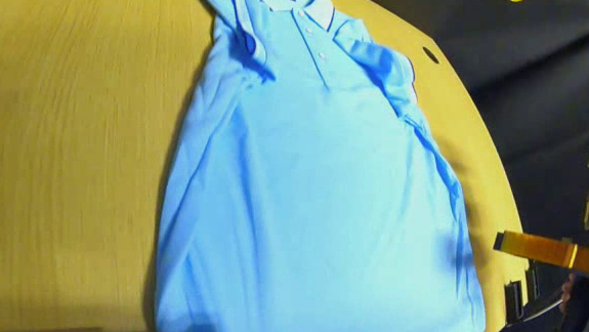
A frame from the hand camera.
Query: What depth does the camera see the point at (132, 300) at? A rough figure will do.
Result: The point at (132, 300) lies at roughly 14 cm from the camera.
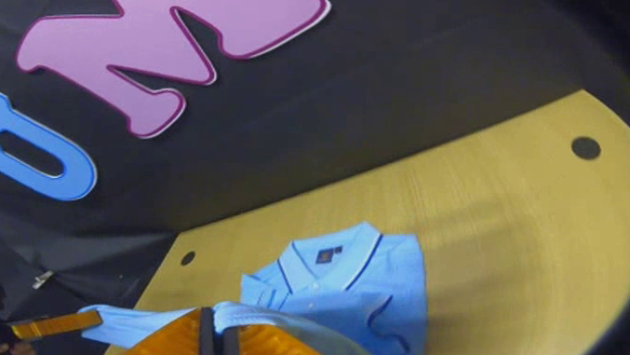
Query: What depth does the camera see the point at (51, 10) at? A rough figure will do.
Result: The point at (51, 10) lies at roughly 25 cm from the camera.
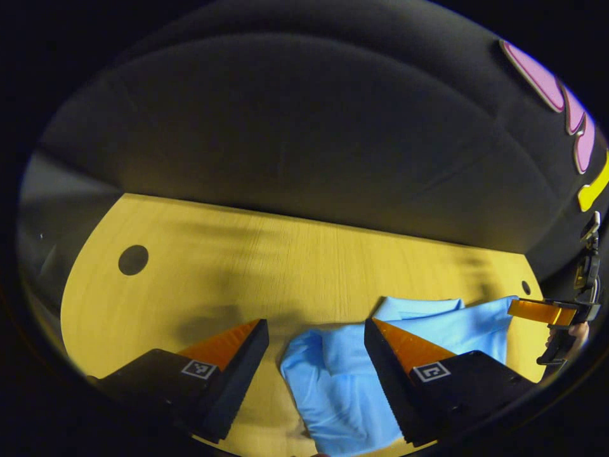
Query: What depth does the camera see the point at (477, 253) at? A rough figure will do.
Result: The point at (477, 253) lies at roughly 29 cm from the camera.
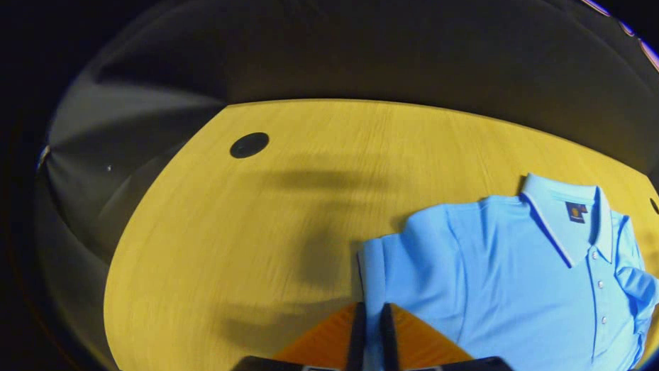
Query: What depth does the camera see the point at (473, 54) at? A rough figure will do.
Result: The point at (473, 54) lies at roughly 19 cm from the camera.
